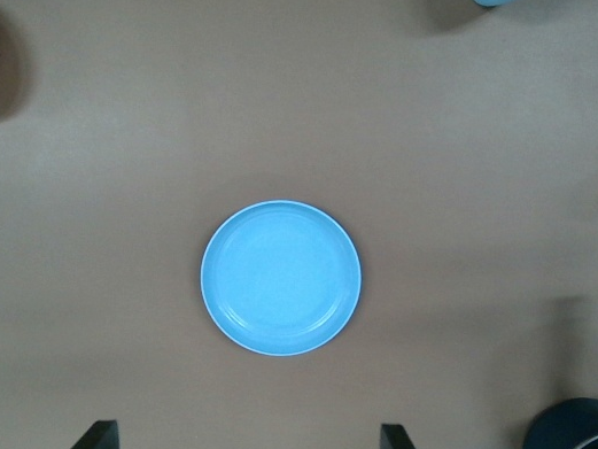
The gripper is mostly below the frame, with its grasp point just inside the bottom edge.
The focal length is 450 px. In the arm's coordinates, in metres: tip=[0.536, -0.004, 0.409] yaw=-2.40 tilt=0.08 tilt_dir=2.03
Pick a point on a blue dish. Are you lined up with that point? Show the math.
Blue dish: at (280, 279)
Going straight down, the gripper lands at: (278, 257)
Error right in the picture ≈ 0.003 m
Error up in the picture ≈ -0.028 m
Picture right, in the arm's axes = (cos(yaw), sin(yaw)) = (cos(-2.40), sin(-2.40)) = (-0.737, -0.675)
Picture up, in the arm's axes = (-sin(yaw), cos(yaw)) = (0.675, -0.737)
Move = error right · picture right + error up · picture up = 0.003 · (-0.737, -0.675) + (-0.028) · (0.675, -0.737) = (-0.021, 0.019) m
New position = tip + move = (0.536, -0.004) + (-0.021, 0.019) = (0.515, 0.015) m
Length of the move = √((-0.021)² + 0.019²) = 0.028 m
Lined up (within 0.02 m)? 0.028 ≥ 0.02, so no
